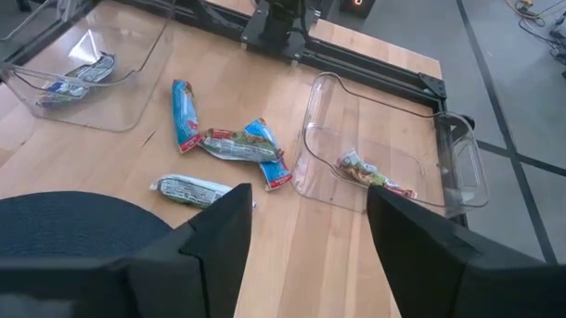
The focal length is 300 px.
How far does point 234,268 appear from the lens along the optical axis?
8.5 cm

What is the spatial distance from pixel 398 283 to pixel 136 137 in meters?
0.431

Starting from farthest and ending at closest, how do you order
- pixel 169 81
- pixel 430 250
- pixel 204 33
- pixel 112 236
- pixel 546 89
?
pixel 546 89, pixel 204 33, pixel 169 81, pixel 112 236, pixel 430 250

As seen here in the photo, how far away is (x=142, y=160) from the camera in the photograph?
16.33 inches

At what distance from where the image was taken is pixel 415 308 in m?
0.076

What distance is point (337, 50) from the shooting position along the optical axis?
640 mm

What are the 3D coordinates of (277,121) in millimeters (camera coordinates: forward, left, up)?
(516, 9, 64)

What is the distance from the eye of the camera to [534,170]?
6.412 feet

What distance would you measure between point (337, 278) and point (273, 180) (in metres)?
0.154

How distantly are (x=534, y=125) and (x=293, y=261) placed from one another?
8.779ft

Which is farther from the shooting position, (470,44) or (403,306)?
(470,44)

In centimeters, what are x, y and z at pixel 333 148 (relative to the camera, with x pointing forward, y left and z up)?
(51.3, -8.5, 1.7)

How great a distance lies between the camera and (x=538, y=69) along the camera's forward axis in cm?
279.9

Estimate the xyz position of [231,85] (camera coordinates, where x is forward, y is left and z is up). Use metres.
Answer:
(0.538, 0.092, 0.131)

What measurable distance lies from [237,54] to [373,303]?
1.595 ft

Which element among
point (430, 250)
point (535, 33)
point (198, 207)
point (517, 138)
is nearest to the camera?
point (430, 250)

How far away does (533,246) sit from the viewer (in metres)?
1.590

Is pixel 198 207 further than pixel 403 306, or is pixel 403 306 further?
pixel 198 207

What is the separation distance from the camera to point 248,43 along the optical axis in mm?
585

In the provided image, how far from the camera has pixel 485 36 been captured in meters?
2.933

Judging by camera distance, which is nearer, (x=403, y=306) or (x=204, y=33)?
(x=403, y=306)

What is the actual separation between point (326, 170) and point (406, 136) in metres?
0.200

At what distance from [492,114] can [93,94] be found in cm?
254.4
